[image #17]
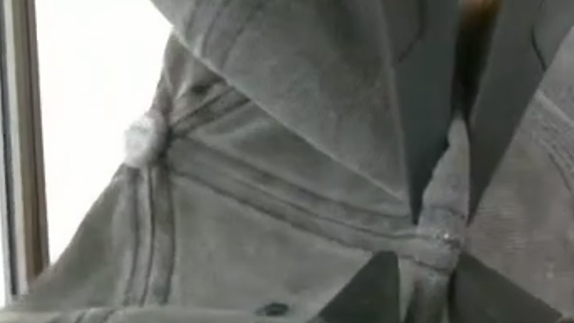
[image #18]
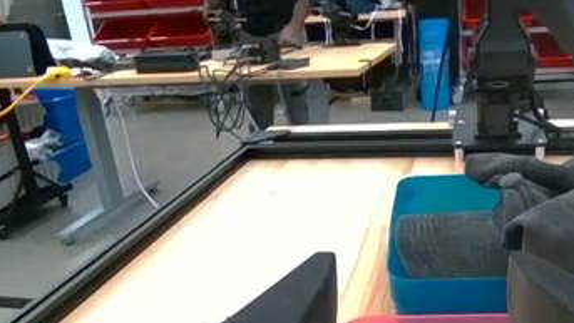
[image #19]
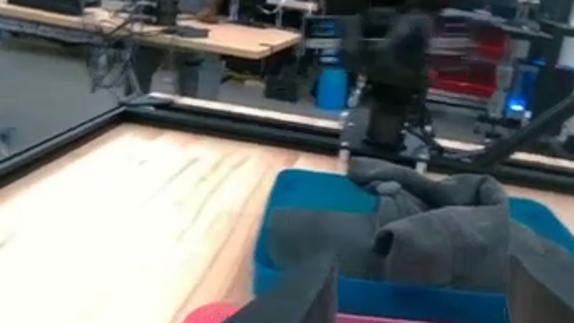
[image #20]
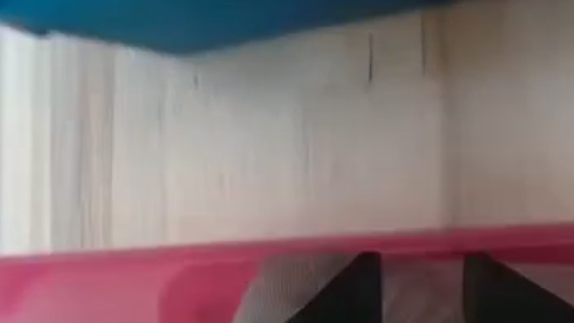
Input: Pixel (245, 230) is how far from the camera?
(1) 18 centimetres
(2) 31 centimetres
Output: 1
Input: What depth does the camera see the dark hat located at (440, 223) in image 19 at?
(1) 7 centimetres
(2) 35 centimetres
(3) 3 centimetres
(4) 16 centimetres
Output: 2
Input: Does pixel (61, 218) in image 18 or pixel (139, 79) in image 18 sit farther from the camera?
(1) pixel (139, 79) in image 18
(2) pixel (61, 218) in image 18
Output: 2
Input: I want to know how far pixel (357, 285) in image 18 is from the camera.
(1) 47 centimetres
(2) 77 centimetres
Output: 1
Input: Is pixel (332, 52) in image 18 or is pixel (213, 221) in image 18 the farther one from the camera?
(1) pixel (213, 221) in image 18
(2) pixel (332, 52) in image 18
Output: 2
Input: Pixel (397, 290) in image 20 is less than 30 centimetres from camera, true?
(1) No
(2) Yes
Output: 2
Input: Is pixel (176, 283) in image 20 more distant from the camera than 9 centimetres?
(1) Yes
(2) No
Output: 1
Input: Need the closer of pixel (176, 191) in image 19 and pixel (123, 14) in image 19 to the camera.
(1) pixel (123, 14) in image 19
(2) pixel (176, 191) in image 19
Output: 2
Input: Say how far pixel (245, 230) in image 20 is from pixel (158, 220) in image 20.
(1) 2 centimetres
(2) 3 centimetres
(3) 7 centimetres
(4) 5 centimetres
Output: 2
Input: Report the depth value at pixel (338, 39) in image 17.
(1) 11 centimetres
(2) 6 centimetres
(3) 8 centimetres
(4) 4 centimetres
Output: 1
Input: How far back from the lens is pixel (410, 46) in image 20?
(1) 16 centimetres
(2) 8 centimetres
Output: 1
